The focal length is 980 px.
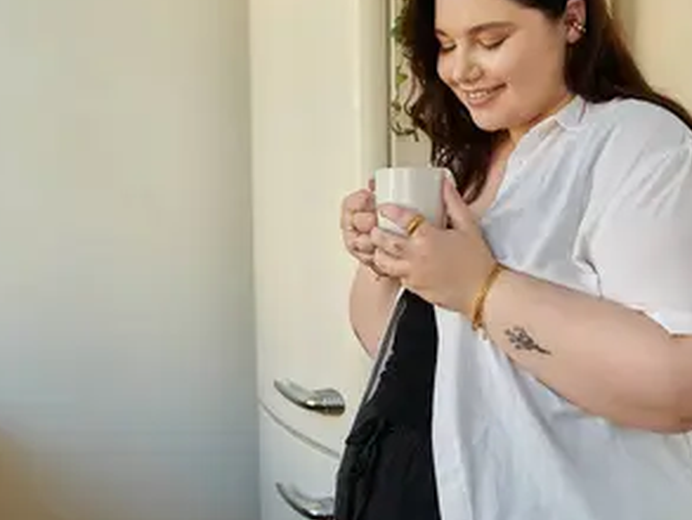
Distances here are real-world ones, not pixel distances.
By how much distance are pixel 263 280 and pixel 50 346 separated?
1.50ft

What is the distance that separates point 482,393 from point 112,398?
1.35 m

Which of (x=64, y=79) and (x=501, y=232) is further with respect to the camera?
(x=64, y=79)

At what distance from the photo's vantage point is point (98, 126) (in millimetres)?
2021

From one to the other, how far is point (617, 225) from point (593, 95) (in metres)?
0.18

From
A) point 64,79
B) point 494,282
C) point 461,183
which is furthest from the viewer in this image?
point 64,79

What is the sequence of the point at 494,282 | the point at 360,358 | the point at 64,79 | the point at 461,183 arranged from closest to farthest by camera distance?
the point at 494,282 < the point at 461,183 < the point at 360,358 < the point at 64,79

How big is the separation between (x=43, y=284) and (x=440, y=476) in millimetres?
1311

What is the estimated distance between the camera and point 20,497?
2.07m

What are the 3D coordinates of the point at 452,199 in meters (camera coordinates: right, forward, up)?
(0.11, 0.96, 0.06)

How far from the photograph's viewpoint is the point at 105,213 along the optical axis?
2050 millimetres

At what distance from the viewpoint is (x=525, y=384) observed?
915mm

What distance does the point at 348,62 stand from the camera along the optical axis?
1.63m

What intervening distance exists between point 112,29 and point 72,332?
625mm

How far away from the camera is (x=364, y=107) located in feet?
5.29

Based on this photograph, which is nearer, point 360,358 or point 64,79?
point 360,358

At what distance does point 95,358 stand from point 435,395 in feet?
4.27

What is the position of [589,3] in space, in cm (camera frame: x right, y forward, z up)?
(25, 96, 26)

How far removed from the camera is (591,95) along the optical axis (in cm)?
98

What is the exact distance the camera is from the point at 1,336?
2.00 meters

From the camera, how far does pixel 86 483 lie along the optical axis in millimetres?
2122

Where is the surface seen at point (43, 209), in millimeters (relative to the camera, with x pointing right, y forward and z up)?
(-603, 1997, 103)

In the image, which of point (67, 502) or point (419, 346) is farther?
point (67, 502)
